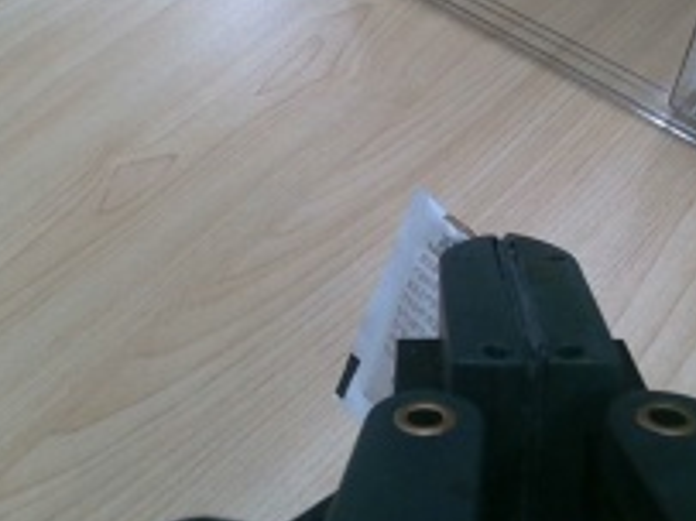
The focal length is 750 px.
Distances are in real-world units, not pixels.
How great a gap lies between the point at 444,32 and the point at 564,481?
9.06 inches

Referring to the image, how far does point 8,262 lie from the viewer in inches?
9.61

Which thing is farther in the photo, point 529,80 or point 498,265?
point 529,80

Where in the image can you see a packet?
(399, 310)

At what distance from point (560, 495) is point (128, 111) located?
232 mm

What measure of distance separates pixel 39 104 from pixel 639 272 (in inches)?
8.54

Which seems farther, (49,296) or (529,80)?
(529,80)

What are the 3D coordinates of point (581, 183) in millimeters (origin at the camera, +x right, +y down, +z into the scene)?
(77, -25, 238)

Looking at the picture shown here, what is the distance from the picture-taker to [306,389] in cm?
21.0

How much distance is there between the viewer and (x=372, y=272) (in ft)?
0.748

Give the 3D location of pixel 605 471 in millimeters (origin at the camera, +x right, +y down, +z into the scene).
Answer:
(26, 21, 73)

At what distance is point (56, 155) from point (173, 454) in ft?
0.392

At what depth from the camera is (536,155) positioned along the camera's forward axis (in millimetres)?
245

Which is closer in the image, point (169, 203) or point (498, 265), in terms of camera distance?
point (498, 265)

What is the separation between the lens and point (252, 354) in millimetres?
217

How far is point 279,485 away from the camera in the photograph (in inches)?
7.73

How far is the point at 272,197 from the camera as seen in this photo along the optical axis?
9.74 inches

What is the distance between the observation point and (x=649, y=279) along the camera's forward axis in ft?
0.709
